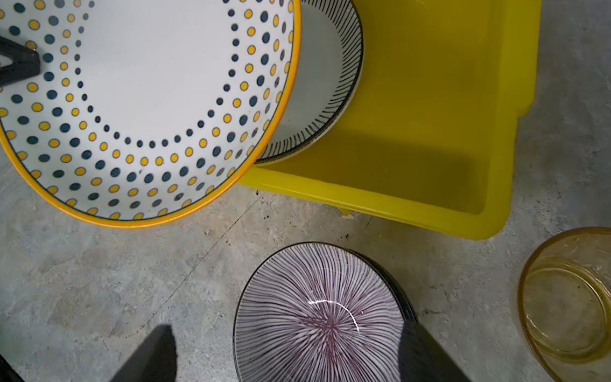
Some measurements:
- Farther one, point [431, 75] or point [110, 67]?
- Point [431, 75].
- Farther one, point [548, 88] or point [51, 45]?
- Point [548, 88].
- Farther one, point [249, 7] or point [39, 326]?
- Point [39, 326].
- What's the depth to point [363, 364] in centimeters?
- 27.1 cm.
